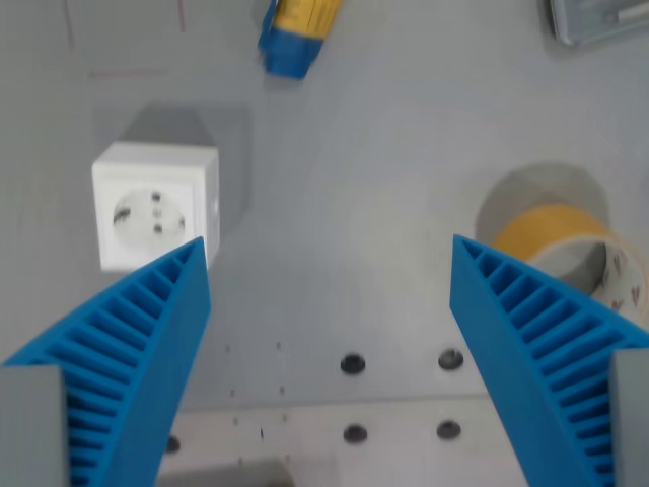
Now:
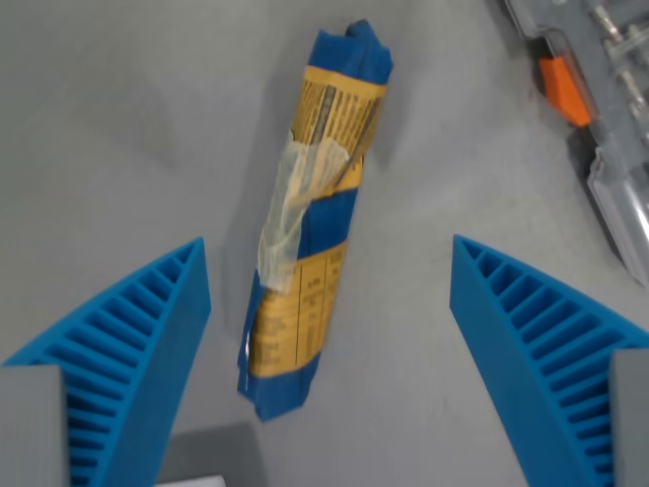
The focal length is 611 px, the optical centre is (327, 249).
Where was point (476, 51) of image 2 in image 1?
out of view
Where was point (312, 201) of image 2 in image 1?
out of view
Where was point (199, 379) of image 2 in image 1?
[219, 61]
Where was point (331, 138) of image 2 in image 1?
out of view
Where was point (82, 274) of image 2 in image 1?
out of view
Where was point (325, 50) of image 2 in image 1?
out of view
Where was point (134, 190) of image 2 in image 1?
out of view
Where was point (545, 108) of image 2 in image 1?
out of view
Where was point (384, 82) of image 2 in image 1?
out of view
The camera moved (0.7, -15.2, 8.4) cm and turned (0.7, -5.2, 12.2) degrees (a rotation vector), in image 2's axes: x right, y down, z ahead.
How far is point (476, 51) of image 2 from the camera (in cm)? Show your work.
Same point in image 1: out of view, so can't triangulate
Depth ≈ 23.1 cm
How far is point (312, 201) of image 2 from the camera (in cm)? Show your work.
Same point in image 1: out of view, so can't triangulate
Depth ≈ 22.3 cm
